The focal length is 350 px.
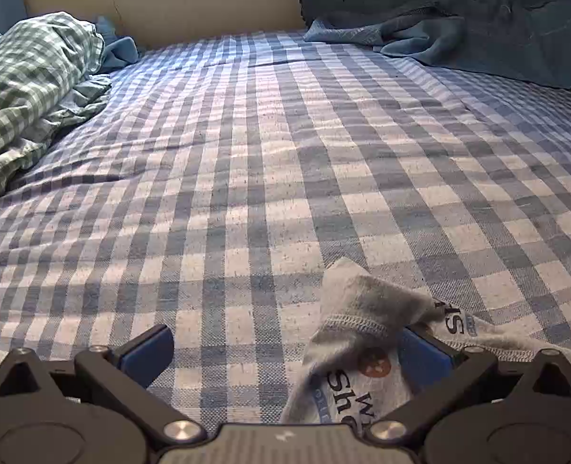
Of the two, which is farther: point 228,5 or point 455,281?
point 228,5

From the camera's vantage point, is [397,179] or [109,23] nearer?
[397,179]

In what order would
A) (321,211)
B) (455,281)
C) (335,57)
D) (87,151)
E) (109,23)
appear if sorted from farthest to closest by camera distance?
(109,23) → (335,57) → (87,151) → (321,211) → (455,281)

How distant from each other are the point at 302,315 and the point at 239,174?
0.160 meters

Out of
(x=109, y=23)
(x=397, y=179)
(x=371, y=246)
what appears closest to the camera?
(x=371, y=246)

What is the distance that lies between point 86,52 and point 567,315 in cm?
71.4

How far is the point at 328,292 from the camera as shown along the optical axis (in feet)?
0.591

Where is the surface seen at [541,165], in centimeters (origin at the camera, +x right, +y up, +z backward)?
(28.6, 7.6, -31.3)

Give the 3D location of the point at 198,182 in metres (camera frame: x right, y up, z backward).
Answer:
(-0.079, 0.045, -0.309)

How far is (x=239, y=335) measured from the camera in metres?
0.189

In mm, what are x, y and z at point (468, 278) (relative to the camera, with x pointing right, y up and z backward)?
(120, -30, -207)

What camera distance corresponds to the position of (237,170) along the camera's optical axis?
0.319 m

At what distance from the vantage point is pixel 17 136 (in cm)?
35.2

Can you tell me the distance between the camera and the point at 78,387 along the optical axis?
0.257 ft

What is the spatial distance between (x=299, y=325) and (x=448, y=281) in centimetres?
10.0

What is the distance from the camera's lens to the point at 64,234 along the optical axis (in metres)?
0.269

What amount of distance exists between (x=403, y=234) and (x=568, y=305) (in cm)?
13.5

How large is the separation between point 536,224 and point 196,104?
1.433 ft

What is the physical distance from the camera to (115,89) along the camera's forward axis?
0.592 m

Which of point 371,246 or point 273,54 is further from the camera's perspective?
point 273,54

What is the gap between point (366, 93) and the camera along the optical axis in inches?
18.22

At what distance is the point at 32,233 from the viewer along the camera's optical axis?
274mm

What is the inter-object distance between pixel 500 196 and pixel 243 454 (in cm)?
30.7
